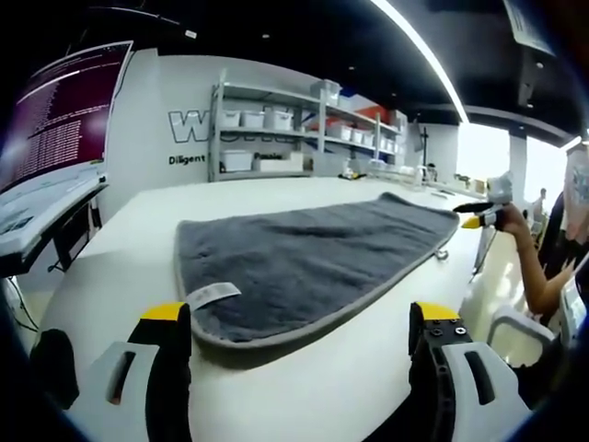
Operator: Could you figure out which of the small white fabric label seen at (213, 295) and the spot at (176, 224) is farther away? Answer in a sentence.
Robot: It's the spot at (176, 224).
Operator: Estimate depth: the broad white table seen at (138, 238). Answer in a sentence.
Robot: The camera is 11.4 inches from the broad white table seen at (138, 238).
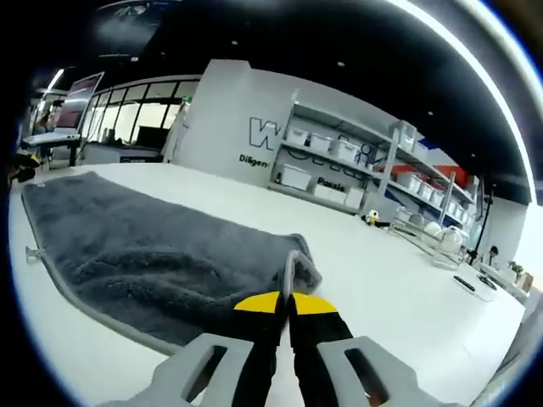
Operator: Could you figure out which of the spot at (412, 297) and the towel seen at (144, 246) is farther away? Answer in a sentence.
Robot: It's the spot at (412, 297).
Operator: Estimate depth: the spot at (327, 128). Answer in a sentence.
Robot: The camera is 102.5 inches from the spot at (327, 128).
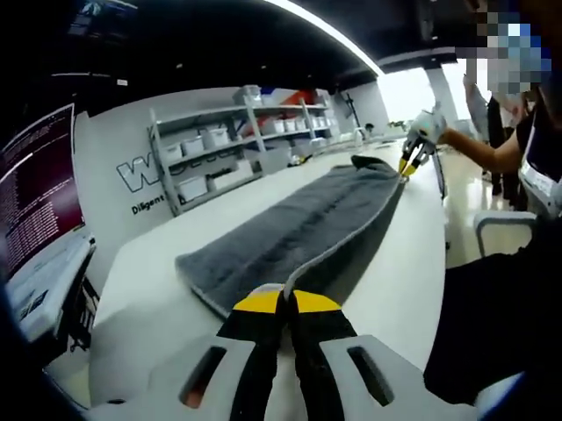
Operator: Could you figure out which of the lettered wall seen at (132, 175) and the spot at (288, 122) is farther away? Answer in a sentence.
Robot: It's the spot at (288, 122).
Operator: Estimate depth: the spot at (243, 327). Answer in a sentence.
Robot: The camera is 3.0 inches from the spot at (243, 327).
